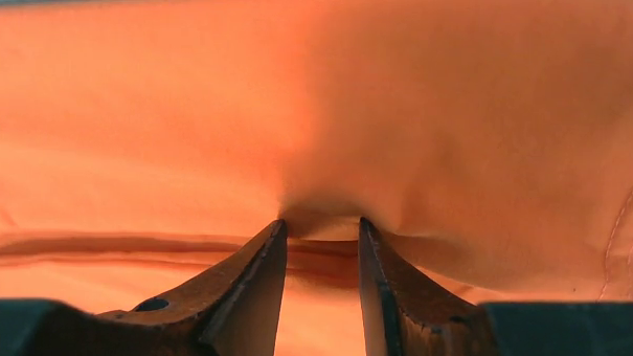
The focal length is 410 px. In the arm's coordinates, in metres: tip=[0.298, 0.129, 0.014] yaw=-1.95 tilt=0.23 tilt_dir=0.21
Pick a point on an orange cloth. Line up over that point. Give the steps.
Orange cloth: at (484, 119)
Where the gripper would land: (321, 231)
Error right in the image ≈ 0.047 m
Error up in the image ≈ 0.050 m
Image right, in the arm's axes = (cos(yaw), sin(yaw)) = (cos(-1.95), sin(-1.95)) = (-0.370, -0.929)
Image up, in the arm's axes = (-sin(yaw), cos(yaw)) = (0.929, -0.370)
Move = error right × image right + error up × image up = 0.047 × (-0.370, -0.929) + 0.050 × (0.929, -0.370) = (0.029, -0.062) m
Target = tip + move = (0.298, 0.129) + (0.029, -0.062) = (0.327, 0.067) m
Length of the move = √(0.029² + (-0.062)²) = 0.068 m
Lined up to begin with (within 0.02 m)? 0.068 ≥ 0.02, so no
